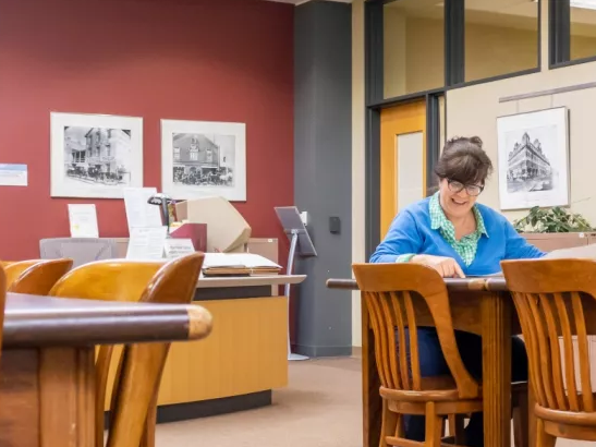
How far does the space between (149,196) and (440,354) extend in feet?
9.89

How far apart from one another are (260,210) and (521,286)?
6.90 meters

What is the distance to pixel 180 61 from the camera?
9.59 meters

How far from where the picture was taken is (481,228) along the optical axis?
4.30m

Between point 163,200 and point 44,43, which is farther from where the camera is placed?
point 44,43

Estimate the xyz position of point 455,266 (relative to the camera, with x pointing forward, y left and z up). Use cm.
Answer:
(371, -54, -15)

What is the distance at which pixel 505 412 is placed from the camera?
11.2 ft

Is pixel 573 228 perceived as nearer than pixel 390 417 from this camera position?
No

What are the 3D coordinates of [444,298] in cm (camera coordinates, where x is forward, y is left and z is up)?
(343, -46, -24)

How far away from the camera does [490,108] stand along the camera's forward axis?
28.0 feet

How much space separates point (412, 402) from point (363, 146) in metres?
6.50

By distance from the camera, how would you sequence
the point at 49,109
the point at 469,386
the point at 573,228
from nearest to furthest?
the point at 469,386 → the point at 573,228 → the point at 49,109

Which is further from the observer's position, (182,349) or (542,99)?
(542,99)

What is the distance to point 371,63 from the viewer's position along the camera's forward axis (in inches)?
388

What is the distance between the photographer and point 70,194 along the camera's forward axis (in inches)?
359

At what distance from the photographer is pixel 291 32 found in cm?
1012

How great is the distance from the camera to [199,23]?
31.8 feet

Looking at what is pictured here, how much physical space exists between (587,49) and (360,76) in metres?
2.67

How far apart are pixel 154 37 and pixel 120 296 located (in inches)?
312

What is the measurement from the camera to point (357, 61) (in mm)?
9963

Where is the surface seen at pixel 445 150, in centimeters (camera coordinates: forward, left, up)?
(410, -55, 27)

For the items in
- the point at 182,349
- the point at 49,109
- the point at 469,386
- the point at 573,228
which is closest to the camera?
the point at 469,386

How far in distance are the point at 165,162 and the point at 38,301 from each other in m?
8.09
